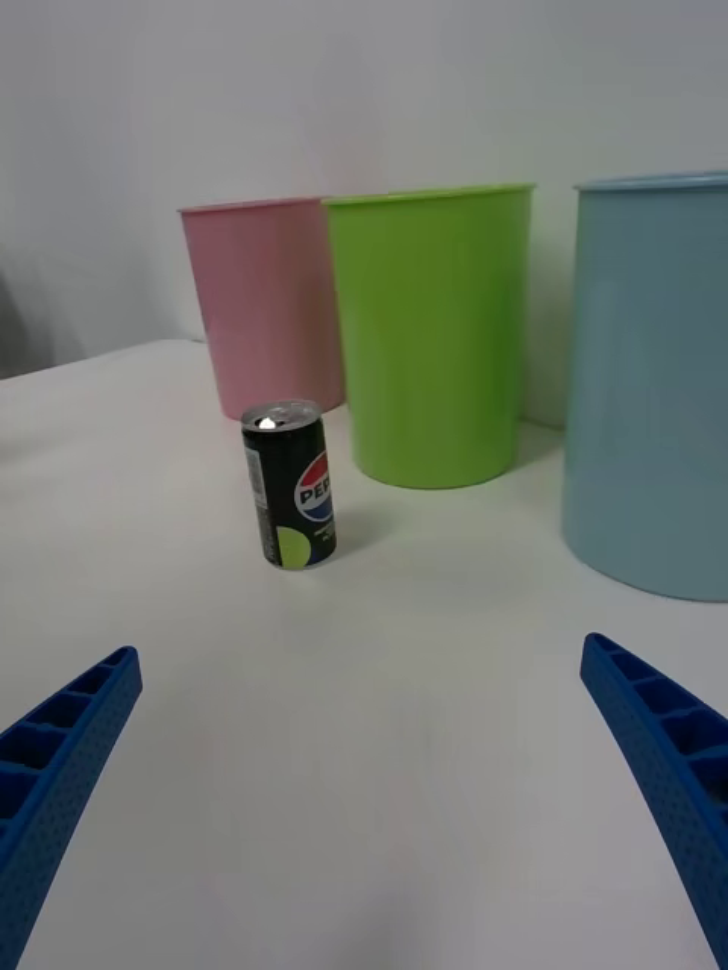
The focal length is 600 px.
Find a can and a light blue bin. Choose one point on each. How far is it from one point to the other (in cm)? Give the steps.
Can: at (287, 452), depth ≈ 36.4 cm
Light blue bin: at (648, 399), depth ≈ 30.7 cm
Gap across the image ≈ 19.5 cm
Depth gap = 36.4 − 30.7 = 5.7 cm
Total distance = √(gap across the image² + depth gap²) = √(19.5² + 5.7²) = 20.3 cm
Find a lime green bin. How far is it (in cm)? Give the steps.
Pixel: (431, 314)
Opposite edges: (428, 191), (453, 485)
Span in pixels = √((453 − 428)² + (485 − 191)²) = 295 px
Physical span ≈ 22.0 cm
Depth = focal length × physical span / span in pixels = 600 × 22.0 / 295 = 44.7 cm
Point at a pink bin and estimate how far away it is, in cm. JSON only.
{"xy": [266, 291], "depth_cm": 60.0}
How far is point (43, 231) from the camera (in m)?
1.323
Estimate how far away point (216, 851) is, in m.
0.234
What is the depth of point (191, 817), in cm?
24.8
